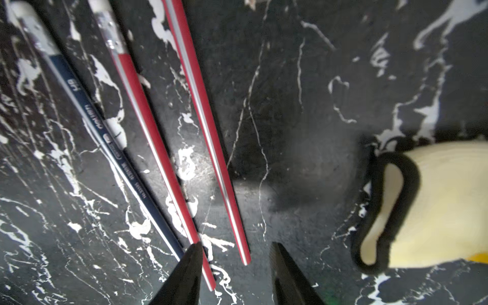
Question: distance from fingertips to the black strap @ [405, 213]? A rough figure will do.
Answer: 8 centimeters

